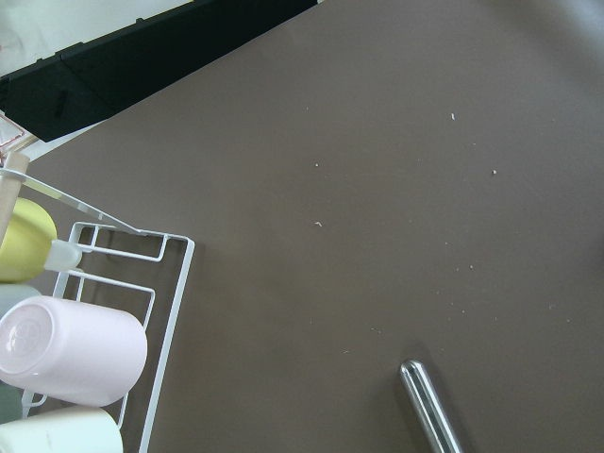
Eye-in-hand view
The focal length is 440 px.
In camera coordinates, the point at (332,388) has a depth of 39.4 centimeters.
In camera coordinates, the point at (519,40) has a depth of 45.9 centimeters.
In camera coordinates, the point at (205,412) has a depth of 40.4 centimeters.
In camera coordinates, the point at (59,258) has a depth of 29.0 centimeters.
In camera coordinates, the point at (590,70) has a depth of 44.0 centimeters.
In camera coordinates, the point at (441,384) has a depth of 38.2 centimeters.
